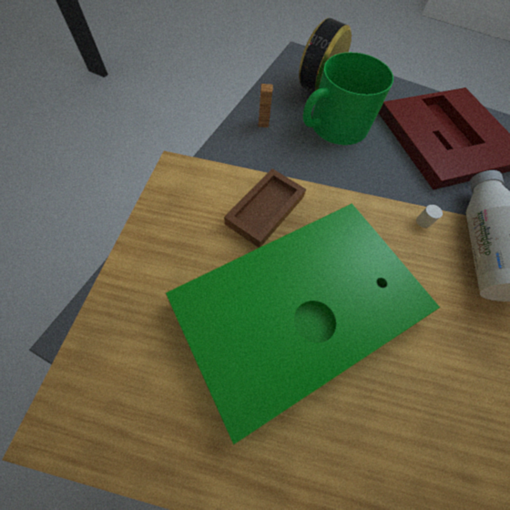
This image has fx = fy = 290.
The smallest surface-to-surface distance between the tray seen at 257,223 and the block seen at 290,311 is 0.9cm.
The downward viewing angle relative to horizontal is 64 deg.
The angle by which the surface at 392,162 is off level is 0 deg.
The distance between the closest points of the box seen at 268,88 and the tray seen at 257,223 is 8.7cm.
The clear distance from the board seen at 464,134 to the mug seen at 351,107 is 2.5cm.
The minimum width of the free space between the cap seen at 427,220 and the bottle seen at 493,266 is 3.1cm.
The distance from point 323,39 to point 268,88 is 9.8cm.
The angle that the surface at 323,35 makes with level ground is 29 deg.
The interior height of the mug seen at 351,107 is 6.5cm.
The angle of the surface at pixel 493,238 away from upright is 36 deg.
